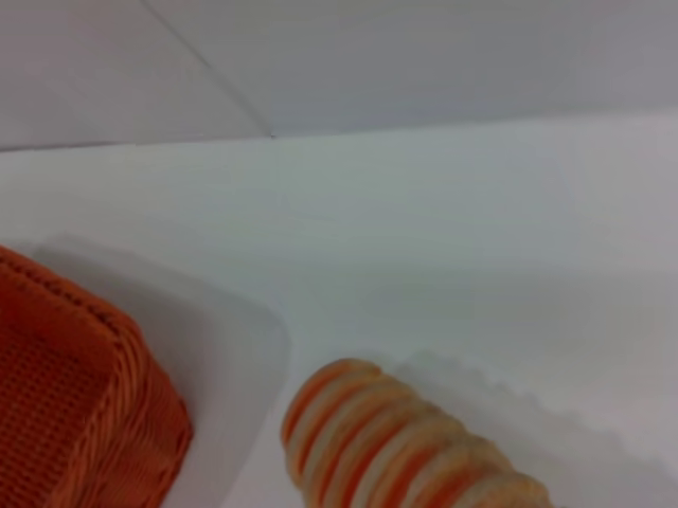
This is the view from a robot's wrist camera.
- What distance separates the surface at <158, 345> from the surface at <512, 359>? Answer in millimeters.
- My estimate is 233 mm.
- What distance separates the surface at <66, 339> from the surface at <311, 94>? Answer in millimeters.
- My estimate is 211 mm.
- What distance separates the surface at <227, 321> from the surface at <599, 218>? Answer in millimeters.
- My estimate is 225 mm.
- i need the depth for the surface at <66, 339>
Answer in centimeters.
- Estimated at 39.0 cm.
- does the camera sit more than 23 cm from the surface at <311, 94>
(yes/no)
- Yes
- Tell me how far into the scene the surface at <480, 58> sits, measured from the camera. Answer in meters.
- 0.330 m from the camera.
